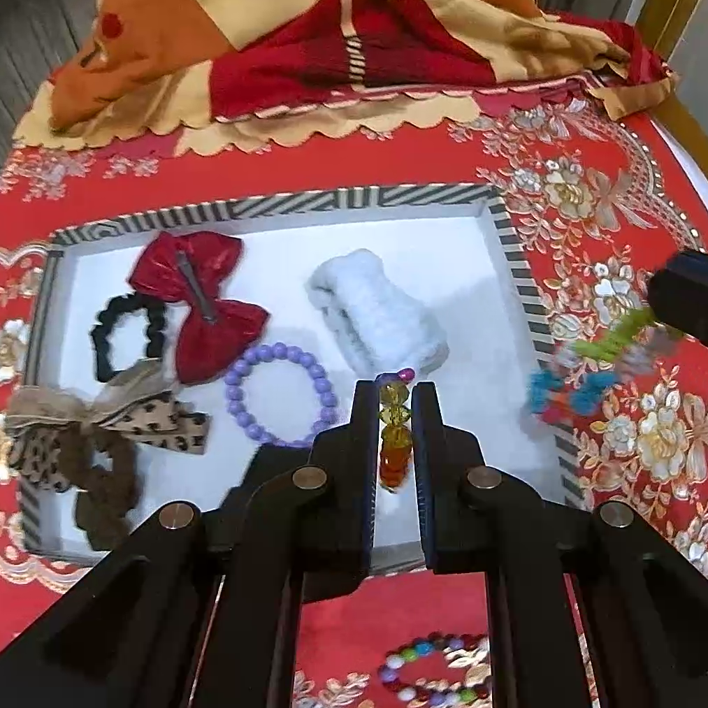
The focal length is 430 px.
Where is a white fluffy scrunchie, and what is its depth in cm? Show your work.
Pixel: (377, 320)
Endpoints: (341, 255), (408, 369)
Size in the image = √((408 - 341)² + (369 - 255)²) = 132 px
Actual size ≈ 7.4 cm
Distance from the camera = focal length · actual size / size in the image = 430 · 7.4 / 132 = 24.1 cm
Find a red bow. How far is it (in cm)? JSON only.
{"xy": [198, 313], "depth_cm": 25.0}
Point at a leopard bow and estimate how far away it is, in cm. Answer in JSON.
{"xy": [118, 418], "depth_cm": 20.4}
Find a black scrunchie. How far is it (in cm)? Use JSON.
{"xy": [125, 337], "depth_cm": 25.3}
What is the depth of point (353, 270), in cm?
24.1
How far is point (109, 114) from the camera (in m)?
0.335
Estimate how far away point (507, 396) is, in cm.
25.8
